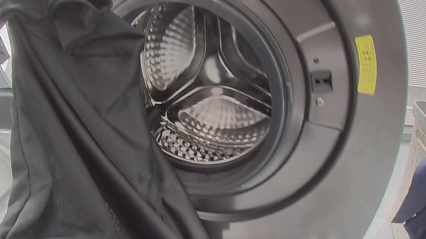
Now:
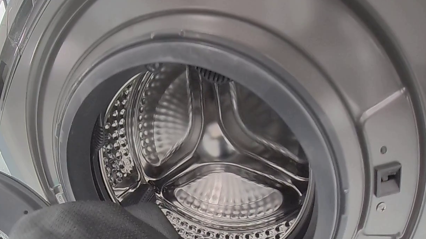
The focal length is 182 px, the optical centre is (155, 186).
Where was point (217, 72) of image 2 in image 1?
[205, 9]
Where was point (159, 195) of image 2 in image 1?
[164, 117]
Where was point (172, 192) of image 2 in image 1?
[176, 114]
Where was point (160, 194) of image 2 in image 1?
[164, 117]
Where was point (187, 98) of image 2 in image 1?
[192, 30]
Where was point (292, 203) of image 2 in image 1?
hidden
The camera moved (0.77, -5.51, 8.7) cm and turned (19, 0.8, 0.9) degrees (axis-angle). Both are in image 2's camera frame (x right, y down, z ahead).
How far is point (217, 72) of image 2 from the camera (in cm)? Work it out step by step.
In image 1: (205, 9)
Lens distortion: too large to triangulate
Depth: about 9.7 cm
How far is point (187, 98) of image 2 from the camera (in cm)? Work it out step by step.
In image 1: (192, 30)
Lens distortion: too large to triangulate
Depth: about 38.7 cm
